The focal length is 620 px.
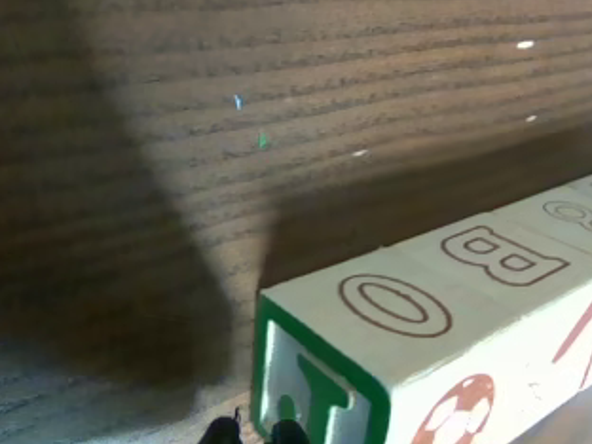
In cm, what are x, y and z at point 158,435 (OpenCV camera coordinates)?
(-2.2, 3.4, 9.6)

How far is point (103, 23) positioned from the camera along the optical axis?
6.7cm

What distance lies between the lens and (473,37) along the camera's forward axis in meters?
0.11

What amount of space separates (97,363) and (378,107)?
5.8 centimetres

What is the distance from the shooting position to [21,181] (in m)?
0.07

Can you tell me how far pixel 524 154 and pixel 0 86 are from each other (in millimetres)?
110

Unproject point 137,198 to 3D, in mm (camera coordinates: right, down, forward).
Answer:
(-20, -3, 77)

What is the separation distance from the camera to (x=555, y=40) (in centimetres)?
12.7

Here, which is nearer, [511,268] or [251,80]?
[251,80]

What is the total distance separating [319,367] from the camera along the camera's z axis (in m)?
0.09

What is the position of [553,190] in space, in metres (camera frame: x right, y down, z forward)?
(0.059, -0.007, 0.146)

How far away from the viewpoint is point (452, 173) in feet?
0.40

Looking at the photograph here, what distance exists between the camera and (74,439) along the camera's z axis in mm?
85

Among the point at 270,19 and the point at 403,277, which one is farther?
the point at 403,277

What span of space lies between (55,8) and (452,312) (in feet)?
0.23

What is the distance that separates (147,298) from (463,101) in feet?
0.22

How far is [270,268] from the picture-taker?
9.8cm

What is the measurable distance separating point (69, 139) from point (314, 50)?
37mm

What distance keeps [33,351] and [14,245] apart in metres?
0.01

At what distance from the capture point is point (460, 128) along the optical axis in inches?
4.63

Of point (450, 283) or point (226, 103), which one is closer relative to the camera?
point (226, 103)
